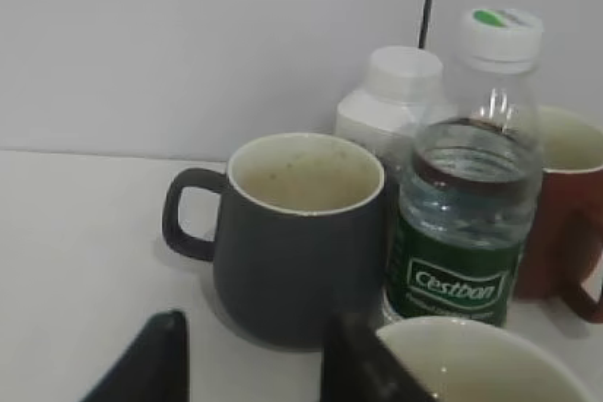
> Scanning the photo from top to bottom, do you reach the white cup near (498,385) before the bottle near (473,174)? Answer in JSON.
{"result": "no"}
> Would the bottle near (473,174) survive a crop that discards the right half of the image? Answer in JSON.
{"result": "no"}
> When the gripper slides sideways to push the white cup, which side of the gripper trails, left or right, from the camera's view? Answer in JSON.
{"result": "left"}
